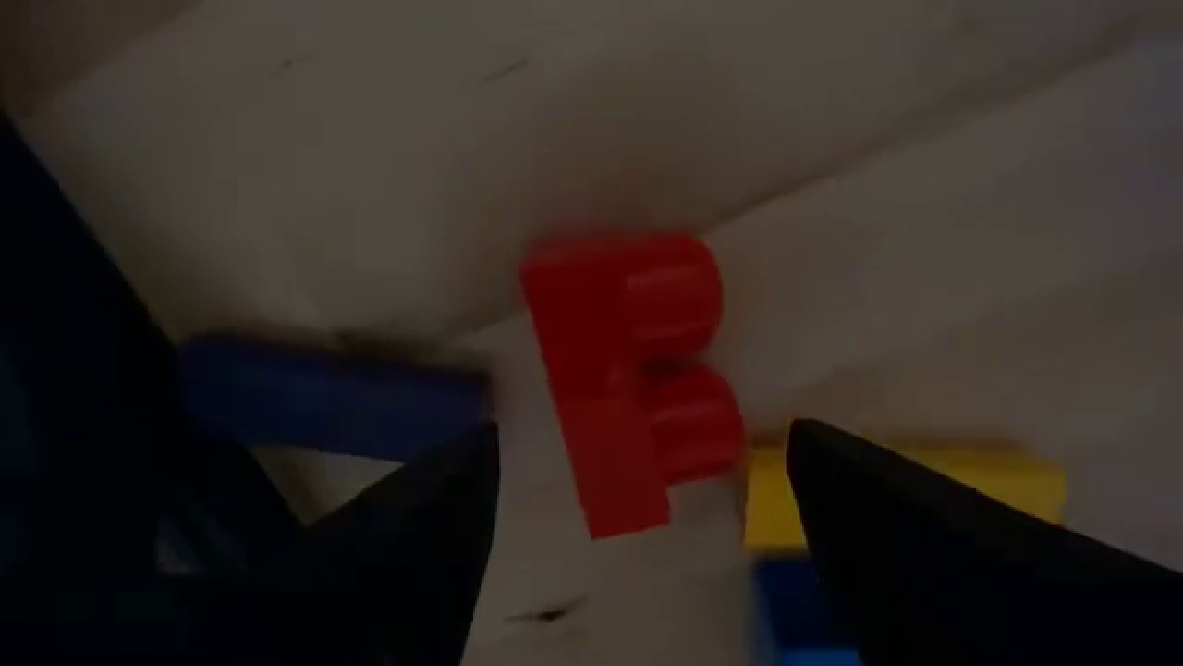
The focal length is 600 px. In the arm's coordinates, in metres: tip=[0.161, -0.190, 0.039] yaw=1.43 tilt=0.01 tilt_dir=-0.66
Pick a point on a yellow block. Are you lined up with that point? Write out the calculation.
Yellow block: at (1012, 478)
Spot straight below the gripper: (642, 386)
Error right in the image ≈ 0.089 m
Error up in the image ≈ -0.026 m
Image right, in the arm's axes = (cos(yaw), sin(yaw)) = (cos(1.43), sin(1.43)) = (0.140, 0.990)
Image up, in the arm's axes = (-sin(yaw), cos(yaw)) = (-0.990, 0.140)
Move = error right · image right + error up · image up = 0.089 · (0.140, 0.990) + (-0.026) · (-0.990, 0.140) = (0.038, 0.084) m
New position = tip + move = (0.161, -0.190) + (0.038, 0.084) = (0.199, -0.106) m
Distance to move = √(0.038² + 0.084²) = 0.092 m
Lined up (within 0.02 m)? 0.092 ≥ 0.02, so no
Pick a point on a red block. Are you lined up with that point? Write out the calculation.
Red block: at (621, 293)
Spot straight below the gripper: (642, 386)
Error right in the image ≈ -0.005 m
Error up in the image ≈ 0.021 m
Image right, in the arm's axes = (cos(yaw), sin(yaw)) = (cos(1.43), sin(1.43)) = (0.140, 0.990)
Image up, in the arm's axes = (-sin(yaw), cos(yaw)) = (-0.990, 0.140)
Move = error right · image right + error up · image up = -0.005 · (0.140, 0.990) + 0.021 · (-0.990, 0.140) = (-0.021, -0.002) m
New position = tip + move = (0.161, -0.190) + (-0.021, -0.002) = (0.140, -0.192) m
Distance to move = √((-0.021)² + (-0.002)²) = 0.021 m
Lined up (within 0.02 m)? 0.021 ≥ 0.02, so no
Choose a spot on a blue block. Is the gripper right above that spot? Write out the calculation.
Blue block: at (268, 394)
Spot straight below the gripper: (642, 386)
Error right in the image ≈ -0.093 m
Error up in the image ≈ -0.010 m
Image right, in the arm's axes = (cos(yaw), sin(yaw)) = (cos(1.43), sin(1.43)) = (0.140, 0.990)
Image up, in the arm's axes = (-sin(yaw), cos(yaw)) = (-0.990, 0.140)
Move = error right · image right + error up · image up = -0.093 · (0.140, 0.990) + (-0.010) · (-0.990, 0.140) = (-0.003, -0.093) m
New position = tip + move = (0.161, -0.190) + (-0.003, -0.093) = (0.158, -0.283) m
Distance to move = √((-0.003)² + (-0.093)²) = 0.093 m
Lined up (within 0.02 m)? 0.093 ≥ 0.02, so no
